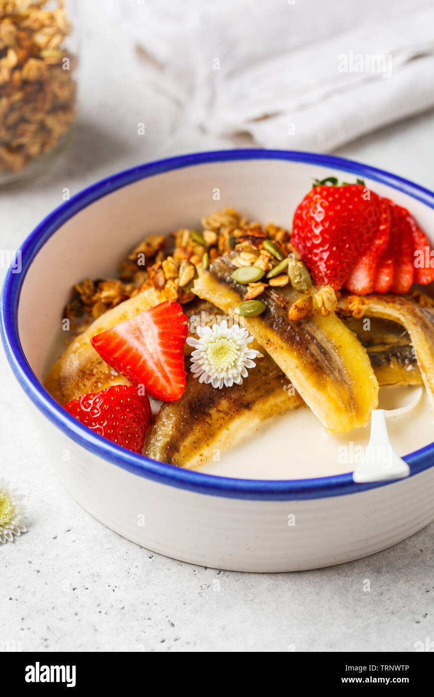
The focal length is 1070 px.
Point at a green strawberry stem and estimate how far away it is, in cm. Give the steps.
Location: (334, 182)
Endpoints: (313, 182), (364, 182)
Apparent size = 364 - 313 = 51 px
Physical size ≈ 1.9 cm
Distance = focal length * physical size / apparent size = 1070 * 1.9 / 51 = 39.9 cm
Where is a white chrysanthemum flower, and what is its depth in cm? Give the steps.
Location: (221, 355)
Endpoints: (191, 362), (258, 351)
Apparent size = sqrt((258 - 191)^2 + (362 - 351)^2) = 68 px
Physical size ≈ 2.4 cm
Distance = focal length * physical size / apparent size = 1070 * 2.4 / 68 = 37.8 cm
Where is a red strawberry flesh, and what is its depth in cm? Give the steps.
Location: (149, 350)
Endpoints: (126, 321), (182, 392)
Apparent size = sqrt((182 - 126)^2 + (392 - 321)^2) = 90 px
Physical size ≈ 3.2 cm
Distance = focal length * physical size / apparent size = 1070 * 3.2 / 90 = 38.0 cm
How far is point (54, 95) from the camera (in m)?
0.48
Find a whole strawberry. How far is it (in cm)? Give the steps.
Location: (336, 230)
Endpoints: (314, 282), (354, 184)
Apparent size = sqrt((354 - 314)^2 + (282 - 184)^2) = 106 px
Physical size ≈ 3.8 cm
Distance = focal length * physical size / apparent size = 1070 * 3.8 / 106 = 38.4 cm
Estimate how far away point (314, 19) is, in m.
0.55
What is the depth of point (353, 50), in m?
0.54
